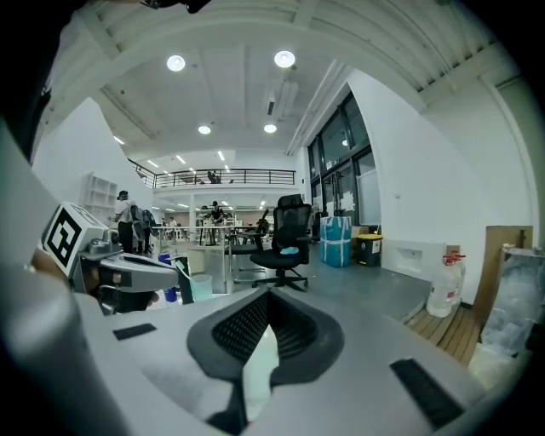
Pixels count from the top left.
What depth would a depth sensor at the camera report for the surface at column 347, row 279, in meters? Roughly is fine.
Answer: ~1.5 m
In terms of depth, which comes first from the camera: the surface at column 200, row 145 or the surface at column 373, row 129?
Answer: the surface at column 373, row 129
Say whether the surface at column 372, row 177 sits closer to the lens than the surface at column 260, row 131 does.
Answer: yes
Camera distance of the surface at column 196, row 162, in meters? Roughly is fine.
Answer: ~5.4 m
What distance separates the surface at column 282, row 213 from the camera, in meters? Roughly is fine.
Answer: ~1.6 m
